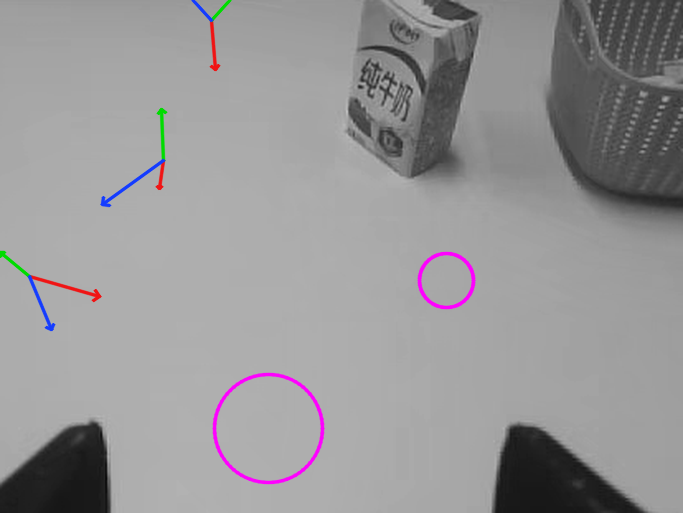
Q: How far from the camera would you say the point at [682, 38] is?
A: Close to 0.611 m.
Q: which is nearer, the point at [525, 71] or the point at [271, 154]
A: Should be the point at [271, 154].
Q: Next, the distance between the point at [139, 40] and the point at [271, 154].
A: About 0.169 m apart.
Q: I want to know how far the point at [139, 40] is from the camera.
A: 0.625 m, roughly.
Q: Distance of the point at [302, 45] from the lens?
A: About 0.638 m.
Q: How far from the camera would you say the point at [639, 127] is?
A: The point at [639, 127] sits about 0.485 m away.
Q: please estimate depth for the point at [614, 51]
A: Looks like 0.614 m.
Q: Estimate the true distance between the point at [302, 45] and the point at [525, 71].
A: It comes to 0.172 m.
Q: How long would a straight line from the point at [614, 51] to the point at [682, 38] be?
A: Looks like 0.047 m.
